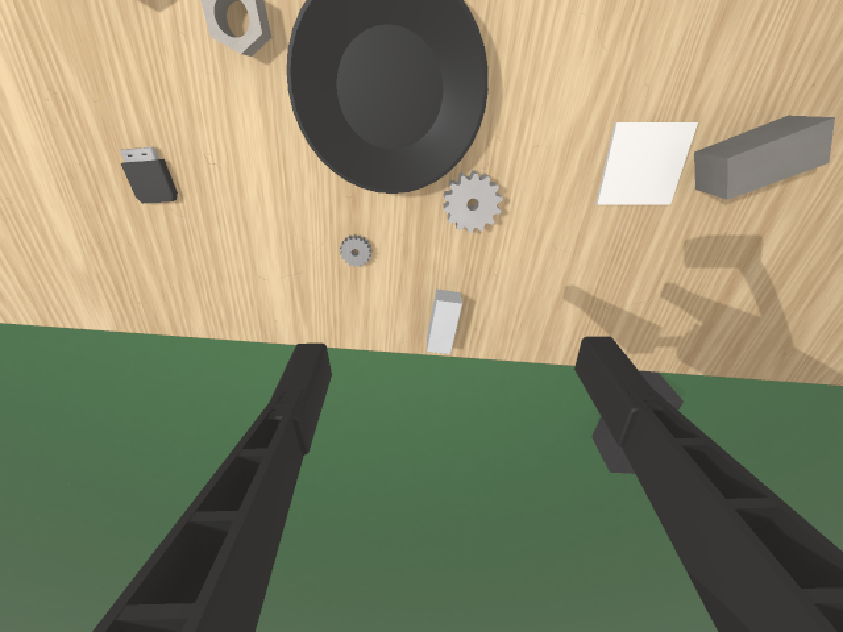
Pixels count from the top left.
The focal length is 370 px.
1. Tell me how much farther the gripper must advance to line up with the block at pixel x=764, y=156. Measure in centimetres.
22.0 centimetres in the pointing direction.
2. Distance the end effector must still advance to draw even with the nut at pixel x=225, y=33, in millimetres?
About 248 millimetres, forward only.
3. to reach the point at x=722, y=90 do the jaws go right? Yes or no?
yes
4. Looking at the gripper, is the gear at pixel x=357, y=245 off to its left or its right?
Should be left.
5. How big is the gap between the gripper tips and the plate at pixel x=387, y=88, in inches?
About 10.8 inches straight-line.
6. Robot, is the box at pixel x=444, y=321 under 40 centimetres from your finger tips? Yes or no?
yes
